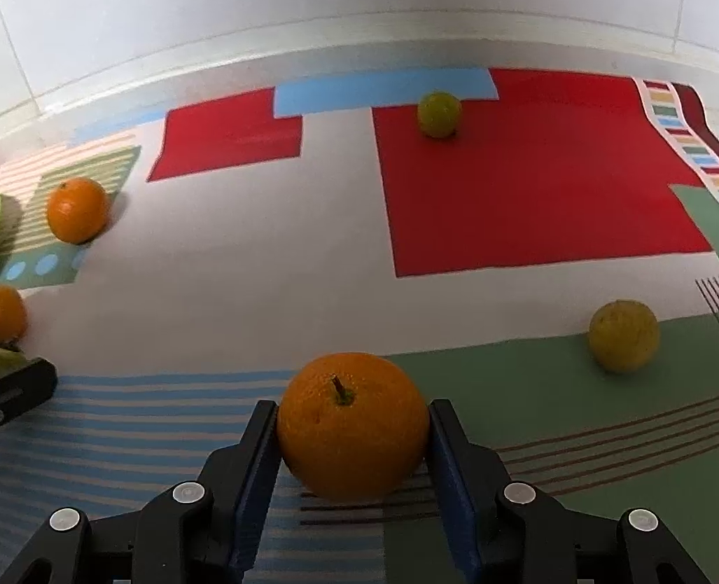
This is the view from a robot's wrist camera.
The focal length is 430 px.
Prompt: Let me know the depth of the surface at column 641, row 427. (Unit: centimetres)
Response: 12.3

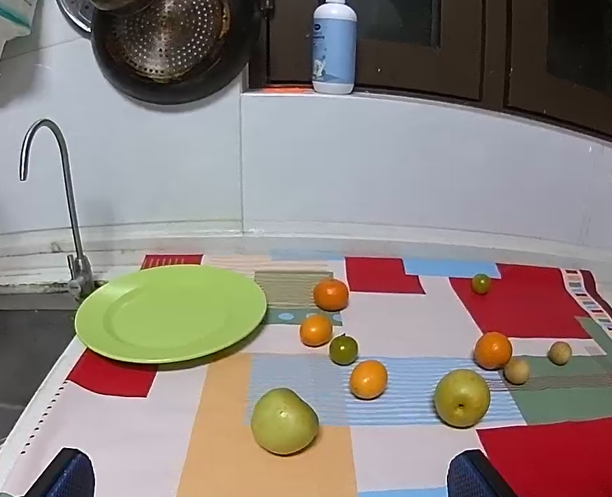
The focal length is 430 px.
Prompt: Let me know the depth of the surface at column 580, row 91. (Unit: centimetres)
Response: 62.1

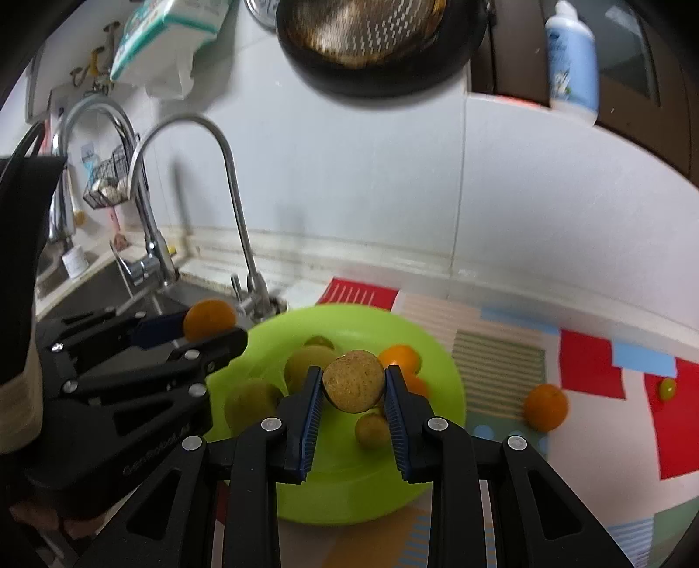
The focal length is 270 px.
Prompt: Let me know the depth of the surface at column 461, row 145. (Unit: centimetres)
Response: 21.9

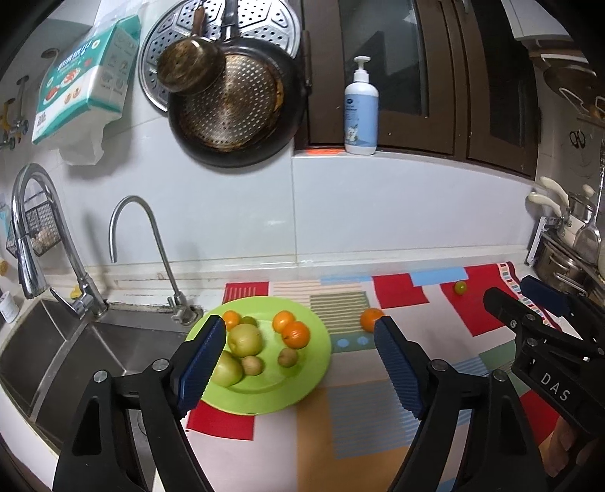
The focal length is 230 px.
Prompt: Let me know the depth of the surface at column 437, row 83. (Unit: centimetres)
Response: 32.8

